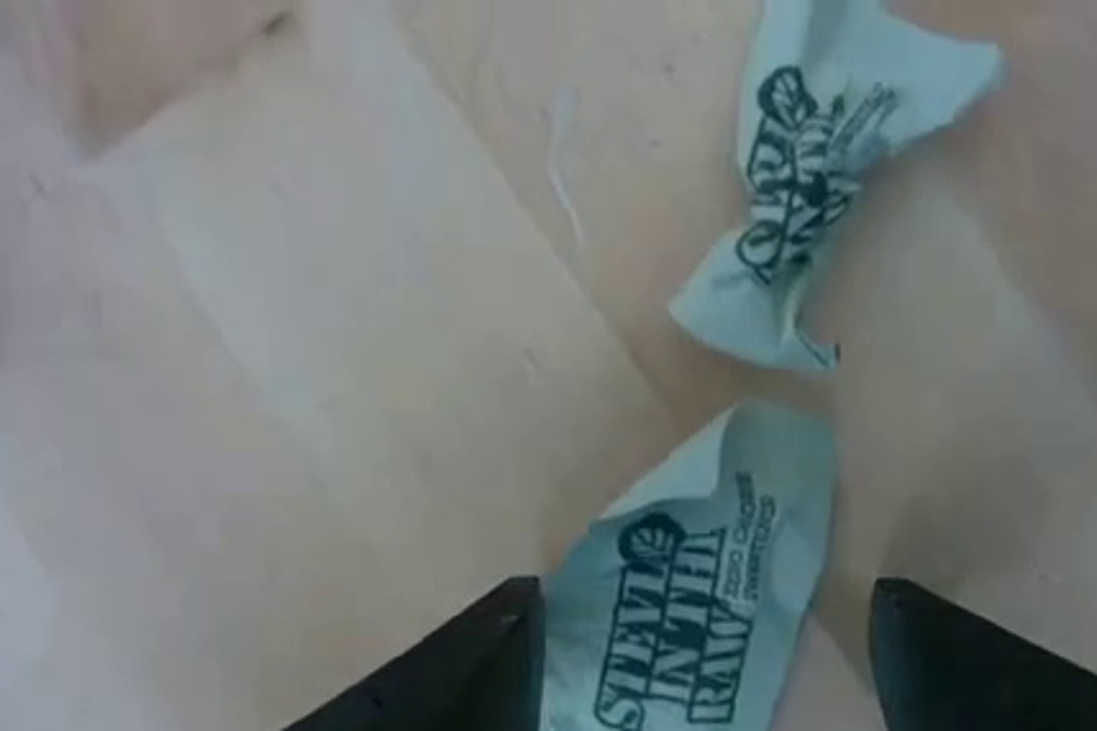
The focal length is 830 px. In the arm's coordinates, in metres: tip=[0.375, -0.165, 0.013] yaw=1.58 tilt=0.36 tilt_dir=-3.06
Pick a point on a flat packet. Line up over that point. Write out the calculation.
Flat packet: at (685, 616)
Spot straight below the gripper: (711, 614)
Error right in the picture ≈ -0.004 m
Error up in the picture ≈ 0.000 m
Picture right, in the arm's axes = (cos(yaw), sin(yaw)) = (cos(1.58), sin(1.58)) = (-0.009, 1.000)
Picture up, in the arm's axes = (-sin(yaw), cos(yaw)) = (-1.000, -0.009)
Move = error right * picture right + error up * picture up = -0.004 * (-0.009, 1.000) + 0.000 * (-1.000, -0.009) = (0.000, -0.004) m
New position = tip + move = (0.375, -0.165) + (0.000, -0.004) = (0.375, -0.169) m
Distance to move = sqrt(0.000^2 + (-0.004)^2) = 0.004 m
Lined up before the move (within 0.02 m)? 0.004 < 0.02, so yes
